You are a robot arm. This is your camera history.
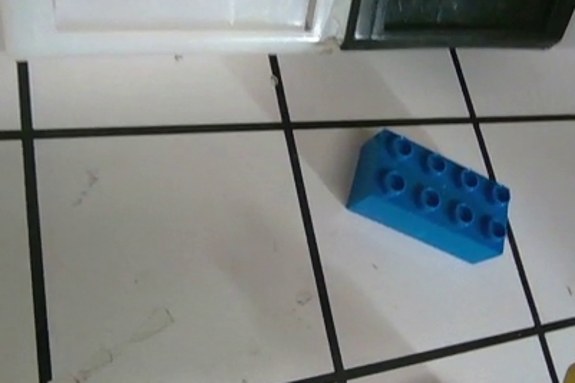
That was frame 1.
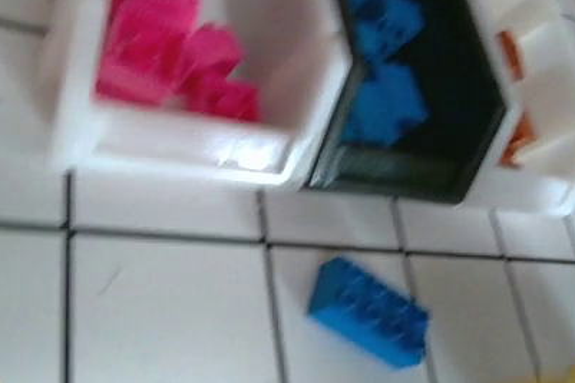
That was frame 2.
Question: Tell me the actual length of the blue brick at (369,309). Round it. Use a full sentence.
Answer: Tip to tip, the blue brick at (369,309) measures about 7 cm.

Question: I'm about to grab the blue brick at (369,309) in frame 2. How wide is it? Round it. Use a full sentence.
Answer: The real-world width of the blue brick at (369,309) in frame 2 is close to 3 cm.

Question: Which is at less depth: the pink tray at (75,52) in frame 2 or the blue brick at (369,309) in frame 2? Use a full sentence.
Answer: Comparing the pink tray at (75,52) in frame 2 with the blue brick at (369,309) in frame 2, the nearer to the camera is the pink tray.

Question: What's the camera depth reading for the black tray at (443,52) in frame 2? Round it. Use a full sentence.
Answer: The distance between the lens and the black tray at (443,52) in frame 2 is 37 cm.

